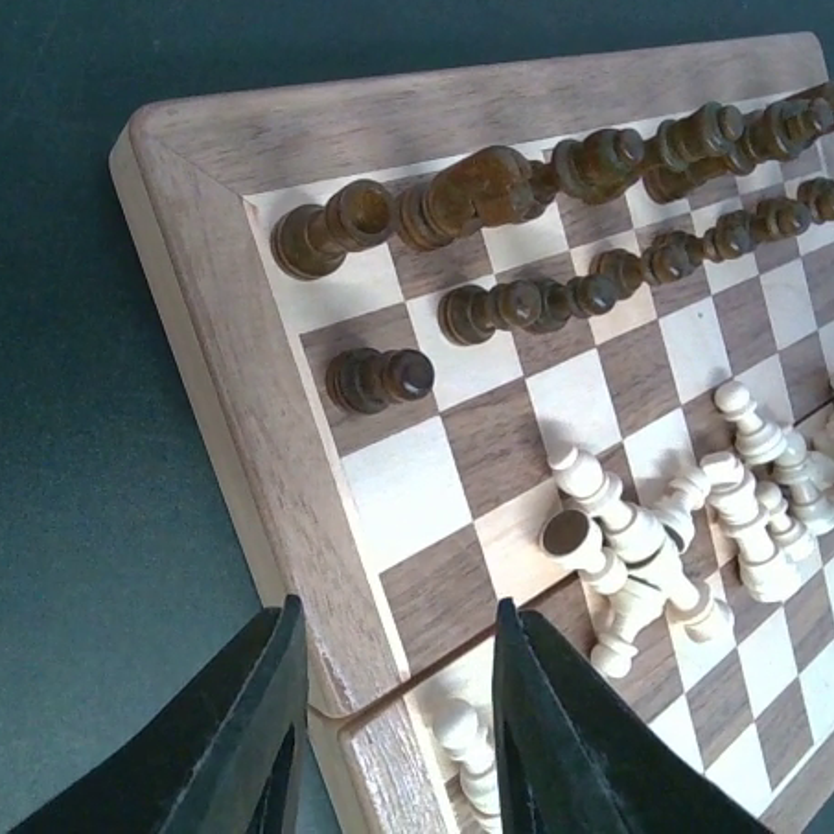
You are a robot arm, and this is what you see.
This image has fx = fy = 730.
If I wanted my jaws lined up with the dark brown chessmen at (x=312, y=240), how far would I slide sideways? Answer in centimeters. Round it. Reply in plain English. Probably 2 cm to the left.
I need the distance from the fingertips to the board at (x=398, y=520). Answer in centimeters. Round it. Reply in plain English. Looks like 8 cm.
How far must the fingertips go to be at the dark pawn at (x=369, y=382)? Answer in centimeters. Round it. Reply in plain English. I estimate 7 cm.
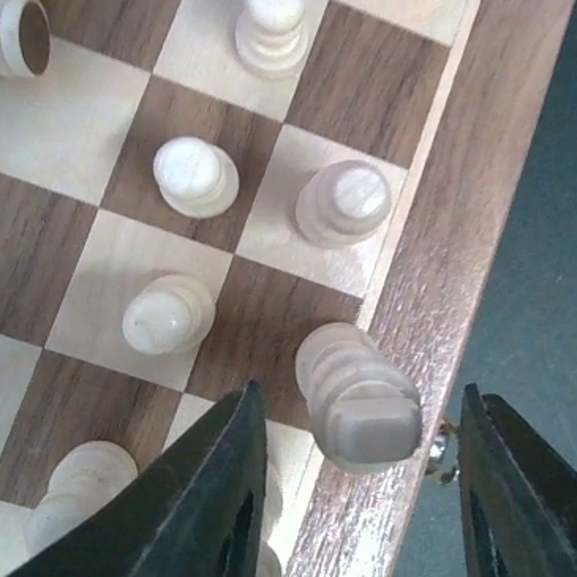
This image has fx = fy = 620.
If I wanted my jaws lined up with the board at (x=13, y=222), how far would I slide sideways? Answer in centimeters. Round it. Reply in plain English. Probably 7 cm to the left.
